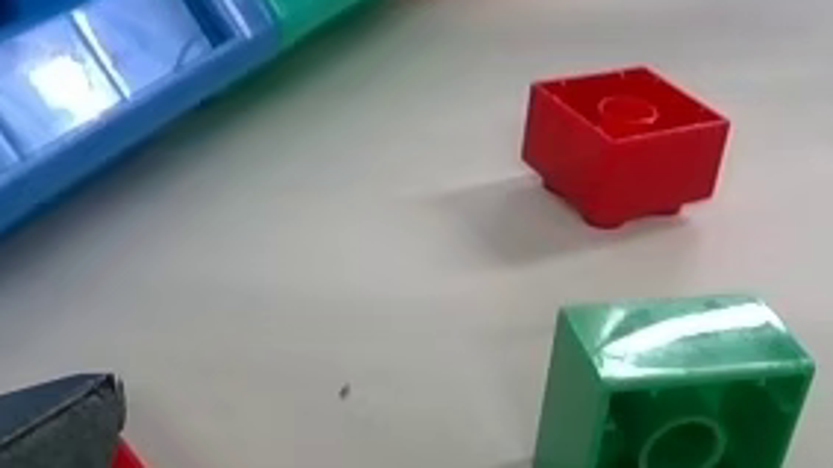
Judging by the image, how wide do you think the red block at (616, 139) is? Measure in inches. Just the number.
1.7
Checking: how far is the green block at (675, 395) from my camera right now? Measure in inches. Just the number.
6.2
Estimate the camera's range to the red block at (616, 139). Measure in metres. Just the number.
0.251
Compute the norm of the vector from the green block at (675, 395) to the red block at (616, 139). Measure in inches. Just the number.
4.2
